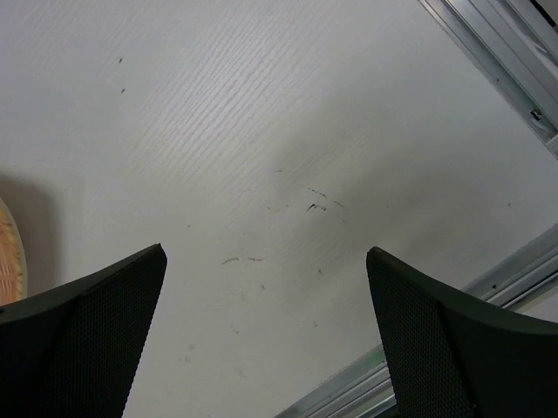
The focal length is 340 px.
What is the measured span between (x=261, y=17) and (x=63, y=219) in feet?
0.787

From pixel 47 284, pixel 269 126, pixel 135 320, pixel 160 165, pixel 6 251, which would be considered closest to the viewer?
pixel 135 320

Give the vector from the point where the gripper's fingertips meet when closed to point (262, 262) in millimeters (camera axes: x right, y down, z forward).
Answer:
(-7, 24, 134)

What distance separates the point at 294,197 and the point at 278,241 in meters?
0.039

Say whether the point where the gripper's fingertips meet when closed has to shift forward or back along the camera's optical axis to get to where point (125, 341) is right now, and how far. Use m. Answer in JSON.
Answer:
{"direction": "back", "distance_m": 0.037}

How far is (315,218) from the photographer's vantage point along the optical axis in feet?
0.873

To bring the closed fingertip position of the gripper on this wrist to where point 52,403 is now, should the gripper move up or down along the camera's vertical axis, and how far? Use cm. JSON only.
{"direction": "down", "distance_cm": 2.8}

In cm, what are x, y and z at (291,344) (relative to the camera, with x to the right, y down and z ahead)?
(1.1, 11.6, 30.2)

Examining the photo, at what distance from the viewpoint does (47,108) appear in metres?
0.277

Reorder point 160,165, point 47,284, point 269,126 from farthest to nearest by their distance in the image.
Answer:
point 47,284, point 160,165, point 269,126

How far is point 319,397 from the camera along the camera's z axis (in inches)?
12.34

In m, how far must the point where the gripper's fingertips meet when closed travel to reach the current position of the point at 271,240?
0.128

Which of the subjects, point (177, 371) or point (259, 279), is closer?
point (259, 279)

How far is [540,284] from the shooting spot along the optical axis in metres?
0.251

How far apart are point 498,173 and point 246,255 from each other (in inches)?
7.76

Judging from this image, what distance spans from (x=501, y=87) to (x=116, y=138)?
284 mm

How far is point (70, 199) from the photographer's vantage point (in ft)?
0.977

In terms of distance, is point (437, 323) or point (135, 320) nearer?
point (437, 323)

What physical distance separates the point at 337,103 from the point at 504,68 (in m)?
0.108

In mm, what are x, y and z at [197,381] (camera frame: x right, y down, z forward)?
(-80, 164, 331)

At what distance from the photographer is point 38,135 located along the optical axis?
0.936ft

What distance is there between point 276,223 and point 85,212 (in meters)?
0.172

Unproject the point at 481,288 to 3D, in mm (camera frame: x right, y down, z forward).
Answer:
(156, 57, 261)

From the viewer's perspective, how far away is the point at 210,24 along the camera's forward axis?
0.240 metres

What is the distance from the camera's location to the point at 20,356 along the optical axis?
68 millimetres

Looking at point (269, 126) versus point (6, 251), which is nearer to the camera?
point (269, 126)

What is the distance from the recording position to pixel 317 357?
301 mm
